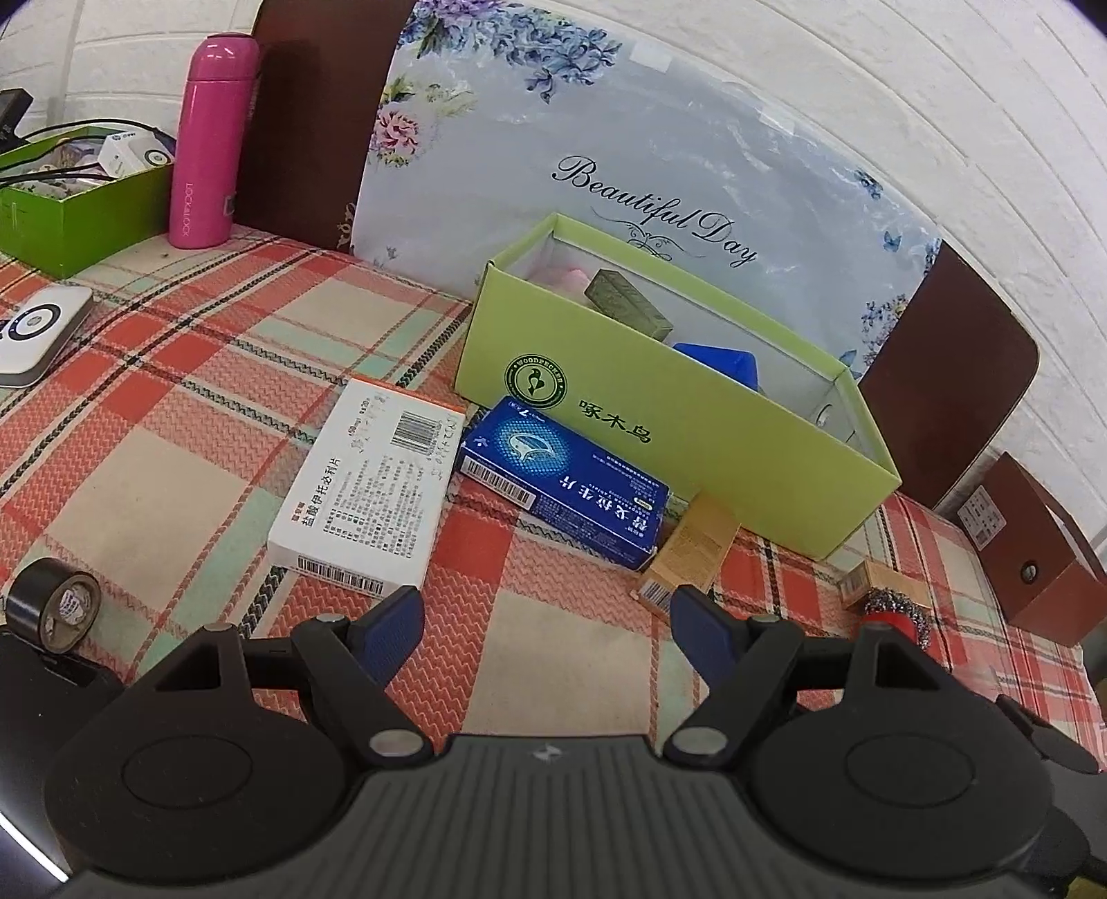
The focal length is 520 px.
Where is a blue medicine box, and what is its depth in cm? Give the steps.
Position in the image: (520, 453)
Edge pixels: (474, 427), (657, 534)
Apparent span = √((657 - 474)² + (534 - 427)²) = 212 px
True span ≈ 11.0 cm
Depth = focal length × true span / apparent span = 520 × 11.0 / 212 = 27.0 cm
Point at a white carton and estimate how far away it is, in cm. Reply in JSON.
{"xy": [355, 523], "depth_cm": 20.1}
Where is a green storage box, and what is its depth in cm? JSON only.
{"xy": [797, 457], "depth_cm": 27.5}
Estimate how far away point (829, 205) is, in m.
0.328
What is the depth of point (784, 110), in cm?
30.6
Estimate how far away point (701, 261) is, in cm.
38.0
